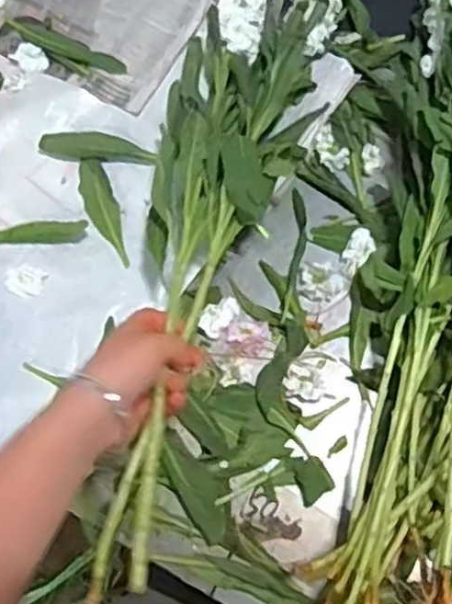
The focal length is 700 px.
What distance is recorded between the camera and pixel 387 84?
0.75m

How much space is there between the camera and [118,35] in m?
0.80

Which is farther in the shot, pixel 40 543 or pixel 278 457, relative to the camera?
pixel 278 457

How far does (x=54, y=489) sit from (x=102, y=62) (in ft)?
1.66

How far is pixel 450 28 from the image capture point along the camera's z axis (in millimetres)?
690

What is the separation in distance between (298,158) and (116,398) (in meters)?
0.34

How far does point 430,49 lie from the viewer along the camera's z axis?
2.360 ft

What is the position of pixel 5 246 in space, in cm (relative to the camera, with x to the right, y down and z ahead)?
(-21.6, -5.6, 71.3)

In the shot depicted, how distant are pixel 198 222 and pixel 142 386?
17.2cm

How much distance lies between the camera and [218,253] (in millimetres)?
622

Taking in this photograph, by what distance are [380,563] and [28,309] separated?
389mm

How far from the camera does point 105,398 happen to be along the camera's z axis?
50.6 cm

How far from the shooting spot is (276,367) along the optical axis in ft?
2.13

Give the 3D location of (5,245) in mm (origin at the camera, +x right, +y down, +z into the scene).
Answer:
(-215, -57, 714)

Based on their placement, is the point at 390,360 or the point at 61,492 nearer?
the point at 61,492

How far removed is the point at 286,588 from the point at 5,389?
0.31 metres

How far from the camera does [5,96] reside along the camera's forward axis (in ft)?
2.60

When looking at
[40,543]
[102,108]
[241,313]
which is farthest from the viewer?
[102,108]

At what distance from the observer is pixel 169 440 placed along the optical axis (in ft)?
2.07

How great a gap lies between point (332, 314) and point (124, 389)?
0.787 ft

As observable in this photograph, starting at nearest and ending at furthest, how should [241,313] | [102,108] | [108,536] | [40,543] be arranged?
[40,543] → [108,536] → [241,313] → [102,108]

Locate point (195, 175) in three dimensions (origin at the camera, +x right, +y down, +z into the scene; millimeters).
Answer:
(-28, -119, 654)
